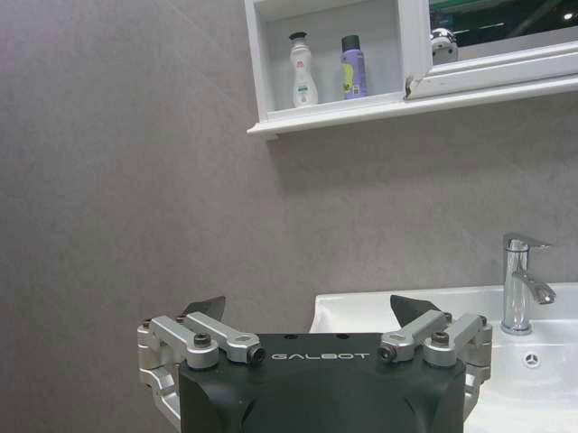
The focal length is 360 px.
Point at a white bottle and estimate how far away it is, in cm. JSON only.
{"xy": [305, 96], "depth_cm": 69.3}
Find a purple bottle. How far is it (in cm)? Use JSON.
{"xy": [352, 58], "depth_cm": 66.2}
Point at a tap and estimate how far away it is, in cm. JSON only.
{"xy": [520, 284], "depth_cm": 65.0}
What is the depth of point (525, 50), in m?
0.614
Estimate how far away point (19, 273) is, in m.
1.004
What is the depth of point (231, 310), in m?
0.878
